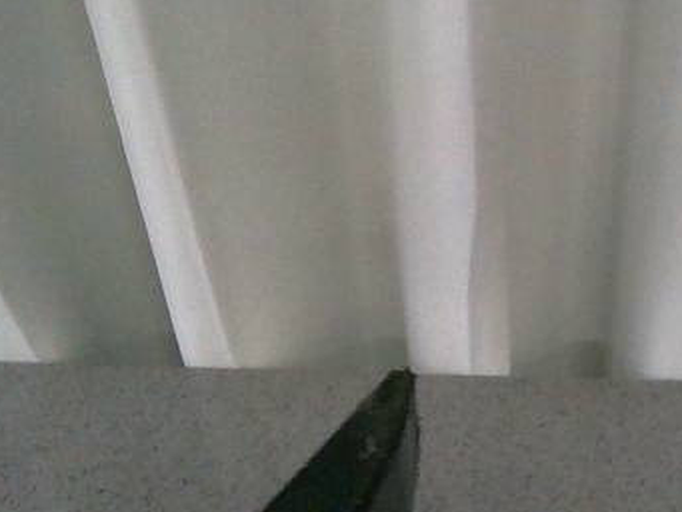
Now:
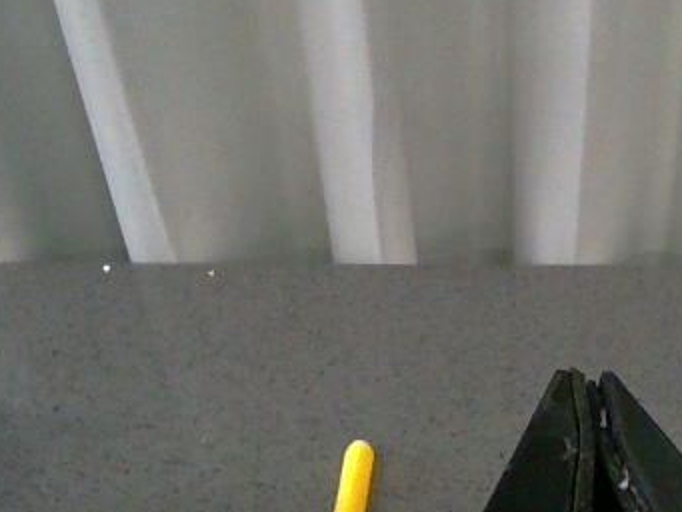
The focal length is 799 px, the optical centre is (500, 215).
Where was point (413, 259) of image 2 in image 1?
[505, 369]
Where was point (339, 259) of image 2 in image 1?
[419, 367]
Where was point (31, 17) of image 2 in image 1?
[77, 93]
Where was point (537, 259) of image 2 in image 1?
[648, 373]
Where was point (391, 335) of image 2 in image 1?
[489, 474]
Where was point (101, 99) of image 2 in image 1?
[157, 195]
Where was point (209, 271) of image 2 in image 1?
[273, 380]
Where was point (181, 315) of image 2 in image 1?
[243, 440]
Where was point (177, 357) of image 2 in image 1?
[241, 499]
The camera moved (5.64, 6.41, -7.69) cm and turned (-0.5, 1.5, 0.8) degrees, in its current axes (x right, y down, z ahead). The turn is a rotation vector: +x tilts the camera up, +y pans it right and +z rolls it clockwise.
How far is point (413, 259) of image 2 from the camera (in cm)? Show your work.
In image 1: (505, 369)
Lens distortion: small
Corrected for the turn = (505, 369) rotated by (0.5, -1.5, -0.8) degrees = (486, 362)
Disparity in y = 362 - 259 = 103 px
Pixels from centre = 362 - 215 = 147 px
Depth = (focal length * move down - pixels from centre * move ahead) / disparity = (799 * 6.41 - 147 * (-7.69)) / 103 = (5121.59 - (-1130.43)) / 103 = 6252.02 / 103 = 60.7 cm
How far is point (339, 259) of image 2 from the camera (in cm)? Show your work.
In image 1: (419, 367)
Lens distortion: small
Corrected for the turn = (419, 367) rotated by (0.5, -1.5, -0.8) degrees = (400, 361)
Disparity in y = 361 - 259 = 102 px
Pixels from centre = 361 - 215 = 146 px
Depth = (focal length * move down - pixels from centre * move ahead) / disparity = (799 * 6.41 - 146 * (-7.69)) / 102 = (5121.59 - (-1122.74)) / 102 = 6244.33 / 102 = 61.2 cm
